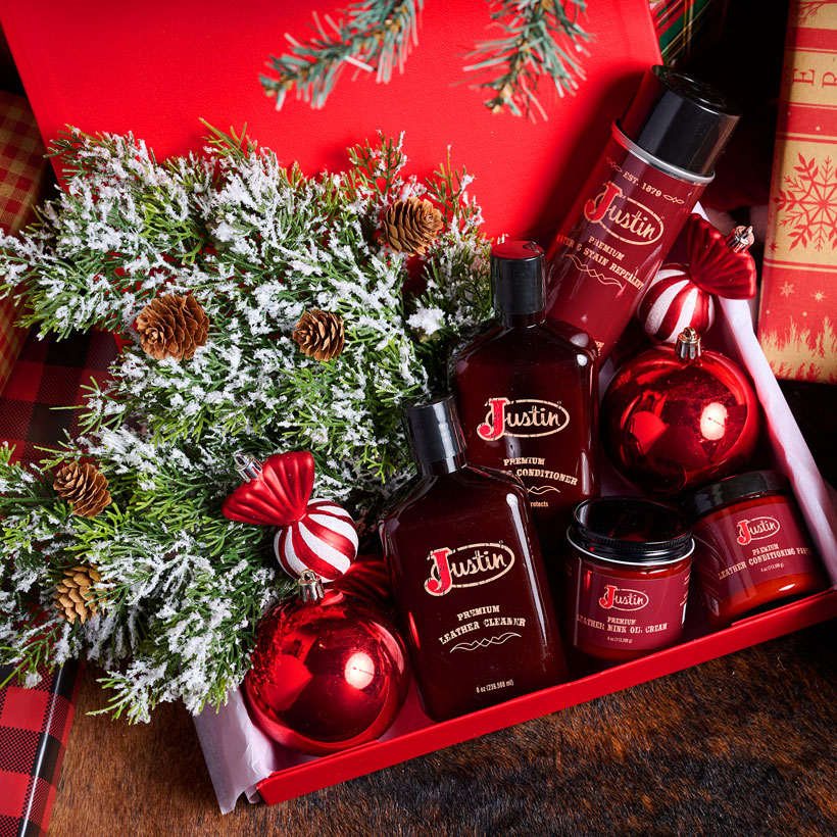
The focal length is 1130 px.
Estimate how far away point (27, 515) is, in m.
0.55
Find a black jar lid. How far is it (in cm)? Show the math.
Location: (631, 531)
Opposite edges: (572, 523), (693, 541)
Size in pixels = √((693 − 572)² + (541 − 523)²) = 122 px
True size ≈ 6.1 cm
Distance = focal length × true size ÷ size in pixels = 1130 × 6.1 ÷ 122 = 56.5 cm
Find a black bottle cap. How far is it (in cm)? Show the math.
Location: (680, 119)
Opposite edges: (634, 96), (725, 144)
Size in pixels = √((725 − 634)² + (144 − 96)²) = 103 px
True size ≈ 5.1 cm
Distance = focal length × true size ÷ size in pixels = 1130 × 5.1 ÷ 103 = 56.0 cm
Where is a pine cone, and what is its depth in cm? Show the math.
Location: (173, 327)
Opposite edges: (140, 337), (207, 316)
Size in pixels = √((207 − 140)² + (337 − 316)²) = 70 px
True size ≈ 3.4 cm
Distance = focal length × true size ÷ size in pixels = 1130 × 3.4 ÷ 70 = 54.9 cm
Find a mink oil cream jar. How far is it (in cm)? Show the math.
Location: (626, 577)
Opposite edges: (618, 660), (634, 497)
Size in pixels = √((634 − 618)² + (660 − 497)²) = 164 px
True size ≈ 8.1 cm
Distance = focal length × true size ÷ size in pixels = 1130 × 8.1 ÷ 164 = 55.8 cm
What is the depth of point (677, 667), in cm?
57.3
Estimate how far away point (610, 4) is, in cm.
58.8
